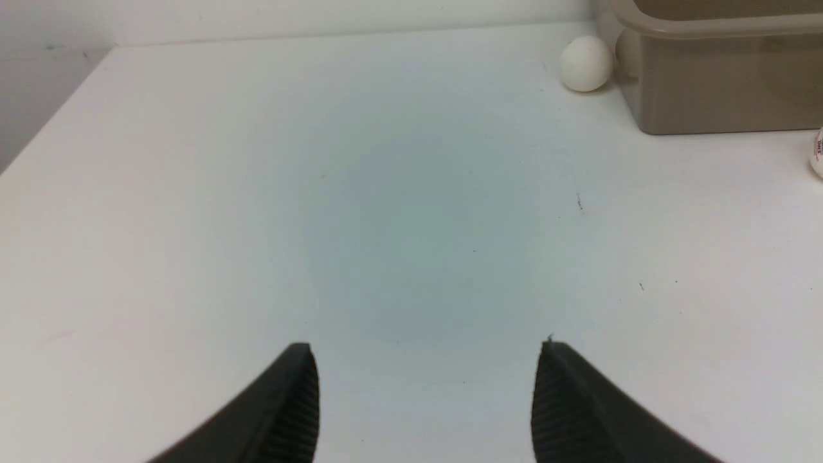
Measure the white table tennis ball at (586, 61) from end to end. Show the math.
True span: about 4.0 cm
Edge pixels: (586, 36), (586, 91)
Apparent span = 91 - 36 = 55 px
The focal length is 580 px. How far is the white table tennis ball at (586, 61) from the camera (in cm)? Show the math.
Depth = focal length * true span / apparent span = 580 * 4.0 / 55 = 42.2 cm
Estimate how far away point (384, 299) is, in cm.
31.1
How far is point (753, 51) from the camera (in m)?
0.34
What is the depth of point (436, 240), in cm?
34.3
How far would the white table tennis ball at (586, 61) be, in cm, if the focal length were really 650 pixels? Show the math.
Depth = focal length * true span / apparent span = 650 * 4.0 / 55 = 47.3 cm
